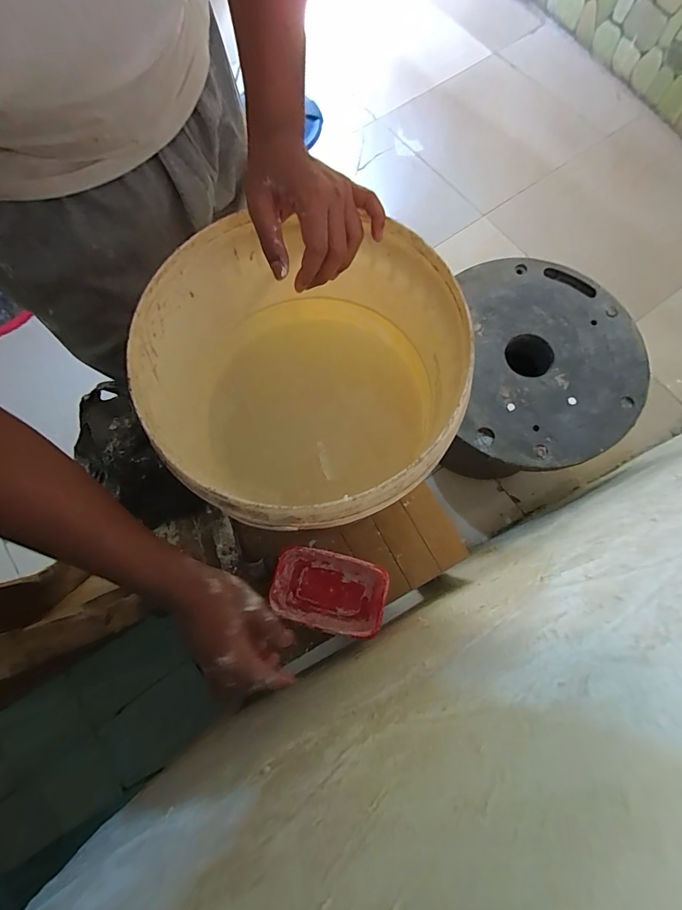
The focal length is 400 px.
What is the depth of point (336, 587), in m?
0.558
